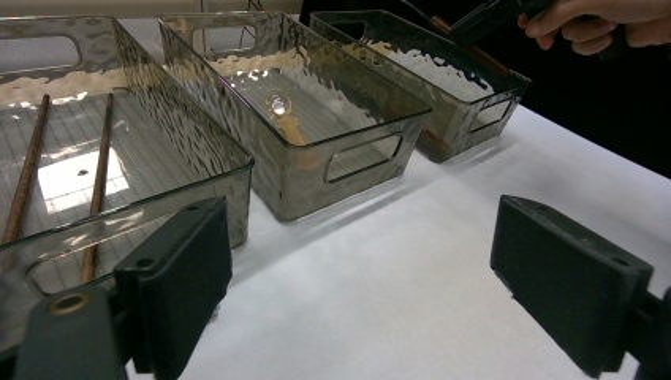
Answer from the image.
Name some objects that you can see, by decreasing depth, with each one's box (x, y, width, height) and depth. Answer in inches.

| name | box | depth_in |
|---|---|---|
| transparent gray plastic bin | [310, 10, 220, 153] | 18.8 |
| transparent gray plastic bin | [160, 13, 270, 209] | 15.3 |
| transparent gray plastic bin | [0, 16, 253, 336] | 12.0 |
| brown wooden stick | [81, 93, 33, 190] | 9.8 |
| brown wooden stick | [2, 95, 49, 149] | 8.7 |

